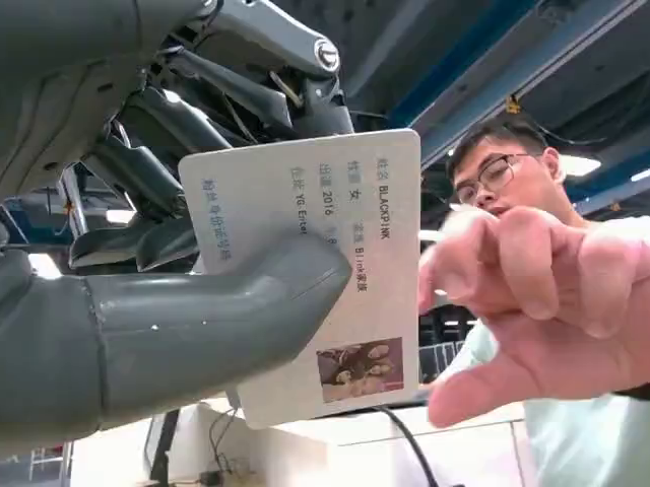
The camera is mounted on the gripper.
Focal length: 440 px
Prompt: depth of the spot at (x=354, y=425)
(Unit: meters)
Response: I'd say 0.360 metres.

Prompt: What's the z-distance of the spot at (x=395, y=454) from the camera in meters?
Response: Roughly 0.363 metres from the viewpoint.

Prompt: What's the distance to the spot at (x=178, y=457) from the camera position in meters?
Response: Somewhere near 1.237 metres.

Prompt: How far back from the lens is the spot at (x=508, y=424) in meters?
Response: It's about 0.407 metres away.

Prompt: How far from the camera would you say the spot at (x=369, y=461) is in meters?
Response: About 0.355 metres from the camera.

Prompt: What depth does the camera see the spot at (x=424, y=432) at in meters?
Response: 0.376 metres from the camera.

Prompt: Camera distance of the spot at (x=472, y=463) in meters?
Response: 0.384 metres or so.

